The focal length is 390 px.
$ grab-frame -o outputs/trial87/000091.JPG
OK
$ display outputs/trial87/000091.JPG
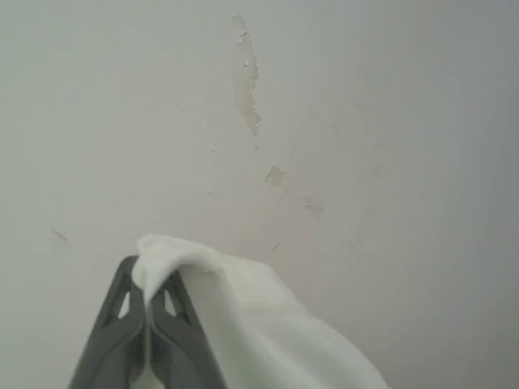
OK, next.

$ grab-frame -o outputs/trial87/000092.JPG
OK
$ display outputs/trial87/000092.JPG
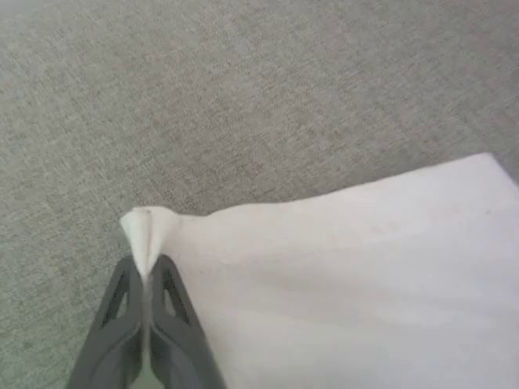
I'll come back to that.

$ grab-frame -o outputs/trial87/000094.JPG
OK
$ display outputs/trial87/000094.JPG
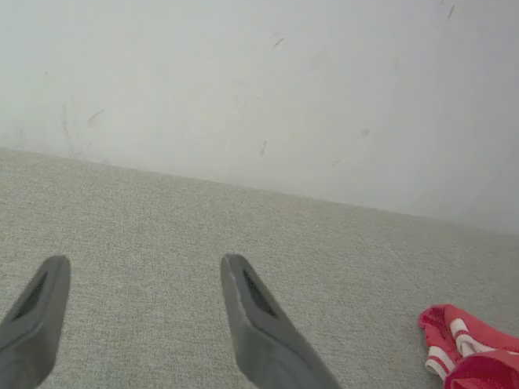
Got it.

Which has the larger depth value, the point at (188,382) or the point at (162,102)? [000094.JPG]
point at (162,102)
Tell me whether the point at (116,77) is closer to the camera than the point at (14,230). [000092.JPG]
No.
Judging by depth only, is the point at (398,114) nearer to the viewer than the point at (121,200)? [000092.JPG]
No.
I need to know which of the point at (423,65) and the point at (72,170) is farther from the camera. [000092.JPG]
point at (423,65)
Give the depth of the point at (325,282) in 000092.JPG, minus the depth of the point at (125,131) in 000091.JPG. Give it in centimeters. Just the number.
-12.6
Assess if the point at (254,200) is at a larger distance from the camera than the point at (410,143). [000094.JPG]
No.
